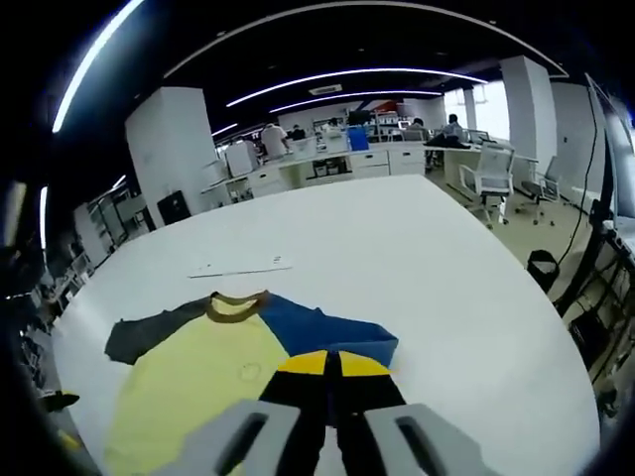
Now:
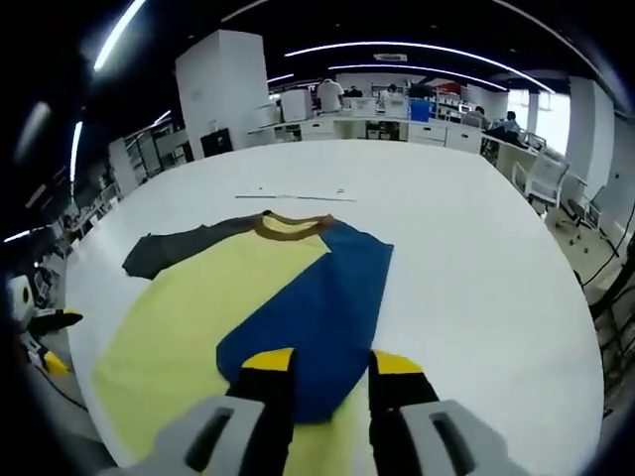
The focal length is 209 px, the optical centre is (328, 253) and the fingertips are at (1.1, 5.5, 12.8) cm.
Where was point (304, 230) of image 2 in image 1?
[246, 310]
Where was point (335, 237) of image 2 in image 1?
[273, 314]
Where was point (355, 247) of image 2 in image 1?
[292, 320]
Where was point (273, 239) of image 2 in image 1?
[222, 322]
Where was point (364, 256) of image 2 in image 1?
[299, 327]
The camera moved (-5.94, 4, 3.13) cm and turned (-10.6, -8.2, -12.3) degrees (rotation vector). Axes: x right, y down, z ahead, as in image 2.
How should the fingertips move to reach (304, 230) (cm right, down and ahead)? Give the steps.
Same point in image 1: (246, 310)
Lens distortion: too large to triangulate
Depth by eye ≈ 30.3 cm
Right of the camera = (x - centre x) × depth / focal length = (304 - 328) × 30.3 / 209 = -3.5 cm
Down from the camera = (y - centre y) × depth / focal length = (230 - 253) × 30.3 / 209 = -3.3 cm
Offset = (right, down, depth) - fingertips = (-3.5, -3.3, 30.3) - (1.1, 5.5, 12.8) = (-4.6, -8.8, 17.5) cm
Between the fingers? no
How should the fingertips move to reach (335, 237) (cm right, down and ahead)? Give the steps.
Same point in image 1: (273, 314)
Lens distortion: too large to triangulate
Depth by eye ≈ 28.3 cm
Right of the camera = (x - centre x) × depth / focal length = (335 - 328) × 28.3 / 209 = 0.9 cm
Down from the camera = (y - centre y) × depth / focal length = (237 - 253) × 28.3 / 209 = -2.2 cm
Offset = (right, down, depth) - fingertips = (0.9, -2.2, 28.3) - (1.1, 5.5, 12.8) = (-0.2, -7.7, 15.5) cm
Between the fingers? no
